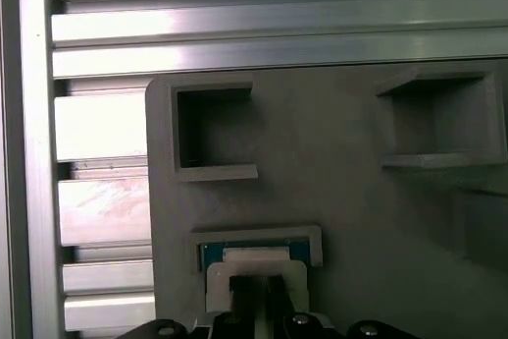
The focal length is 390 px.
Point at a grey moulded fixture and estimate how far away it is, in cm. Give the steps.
Location: (444, 116)
Opposite edges: (385, 120), (503, 112)
Span in pixels = sqrt((503 - 385)^2 + (120 - 112)^2) = 118 px
True span: about 4.9 cm
Depth = focal length * true span / span in pixels = 390 * 4.9 / 118 = 16.2 cm
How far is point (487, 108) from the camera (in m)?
0.145
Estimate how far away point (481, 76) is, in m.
0.146
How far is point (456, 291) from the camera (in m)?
0.181
